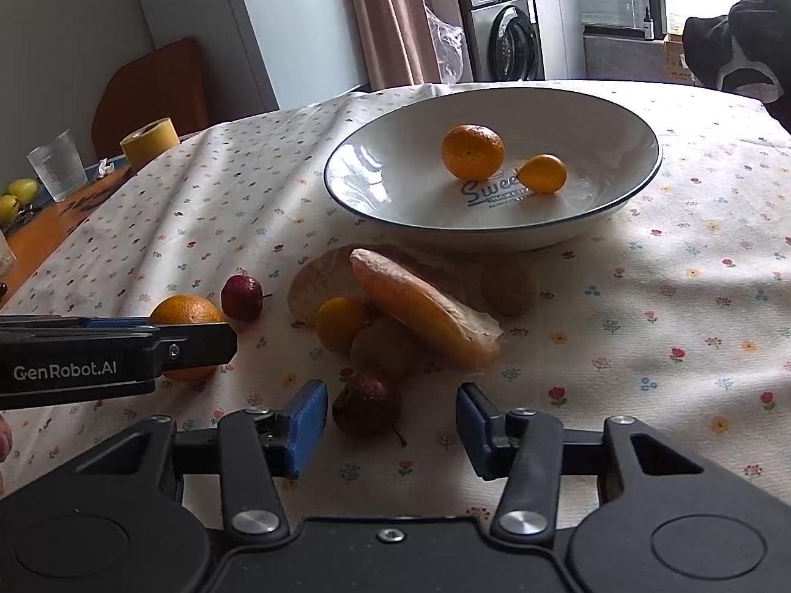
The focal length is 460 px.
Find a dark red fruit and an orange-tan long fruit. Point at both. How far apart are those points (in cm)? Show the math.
Dark red fruit: at (243, 293), depth ≈ 22.7 cm
Orange-tan long fruit: at (464, 335), depth ≈ 15.8 cm
Offset in the image plane ≈ 10.3 cm
Depth offset = 22.7 - 15.8 = 6.9 cm
Distance = √(offset in the image plane² + depth offset²) = √(10.3² + 6.9²) = 12.4 cm
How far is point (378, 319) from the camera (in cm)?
18.7
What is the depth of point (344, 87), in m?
1.150
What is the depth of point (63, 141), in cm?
56.1
